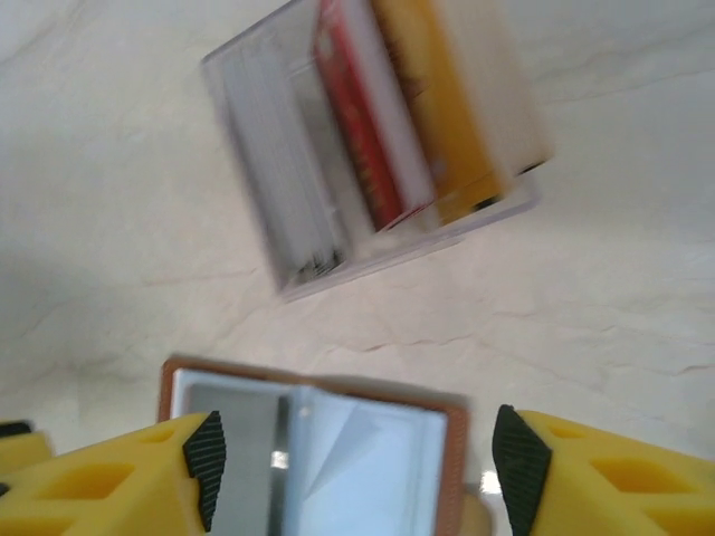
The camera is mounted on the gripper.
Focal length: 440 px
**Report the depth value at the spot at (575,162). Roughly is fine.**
20 centimetres

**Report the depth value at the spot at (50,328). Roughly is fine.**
25 centimetres

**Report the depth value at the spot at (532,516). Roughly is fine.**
7 centimetres

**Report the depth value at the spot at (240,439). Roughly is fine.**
22 centimetres

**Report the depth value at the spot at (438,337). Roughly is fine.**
21 centimetres

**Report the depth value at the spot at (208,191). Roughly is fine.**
23 centimetres

